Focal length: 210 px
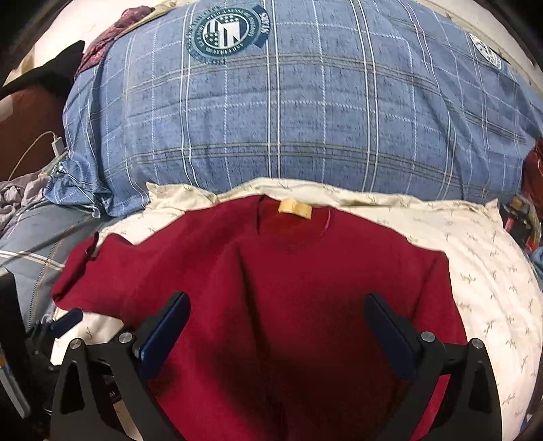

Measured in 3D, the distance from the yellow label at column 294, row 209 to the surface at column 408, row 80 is thirty-one centimetres.
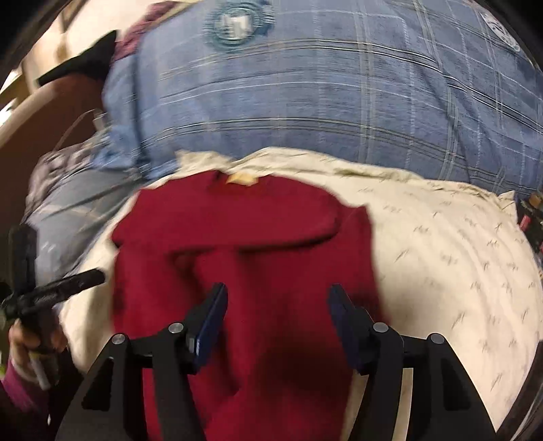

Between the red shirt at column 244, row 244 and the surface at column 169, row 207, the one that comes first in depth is the red shirt at column 244, row 244.
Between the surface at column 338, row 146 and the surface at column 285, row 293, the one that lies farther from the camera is the surface at column 338, row 146.
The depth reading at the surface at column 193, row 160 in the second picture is forty-six centimetres.
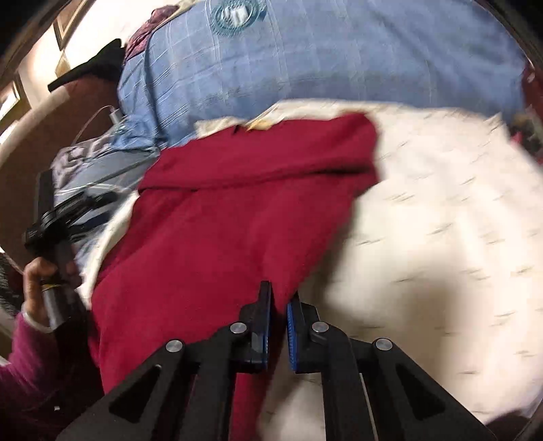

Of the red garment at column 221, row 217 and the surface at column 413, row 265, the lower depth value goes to the surface at column 413, row 265.
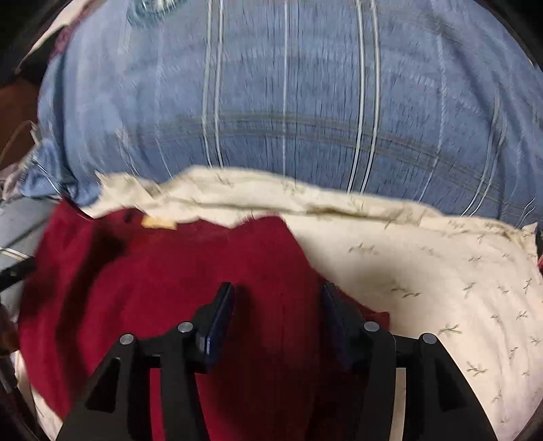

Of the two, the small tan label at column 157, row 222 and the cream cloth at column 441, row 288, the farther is the small tan label.
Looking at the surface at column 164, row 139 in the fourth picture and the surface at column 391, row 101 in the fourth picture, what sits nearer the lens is the surface at column 391, row 101 in the fourth picture.
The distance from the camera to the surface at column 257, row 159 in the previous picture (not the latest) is twenty-three centimetres.
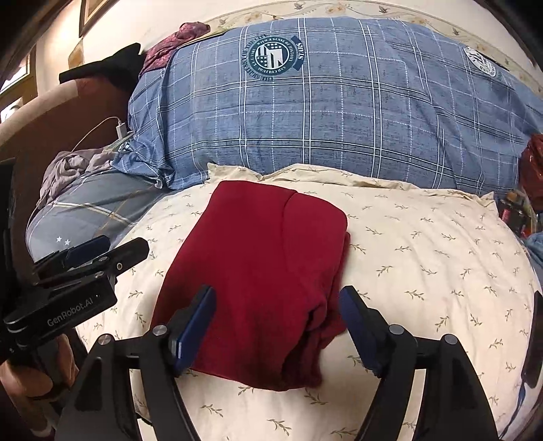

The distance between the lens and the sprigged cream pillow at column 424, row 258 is twenty-four centimetres.
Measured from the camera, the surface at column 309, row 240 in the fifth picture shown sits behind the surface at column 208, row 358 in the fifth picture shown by seven centimetres.
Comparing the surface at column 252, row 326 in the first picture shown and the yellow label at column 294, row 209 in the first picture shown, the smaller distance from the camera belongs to the surface at column 252, row 326 in the first picture shown.
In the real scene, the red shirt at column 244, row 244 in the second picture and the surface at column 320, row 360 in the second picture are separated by sixteen centimetres, point to point.
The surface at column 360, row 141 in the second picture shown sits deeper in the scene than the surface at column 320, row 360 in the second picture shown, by eighteen centimetres.
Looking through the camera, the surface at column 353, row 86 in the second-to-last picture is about seventeen centimetres away.
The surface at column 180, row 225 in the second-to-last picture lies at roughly twenty-two centimetres from the camera.
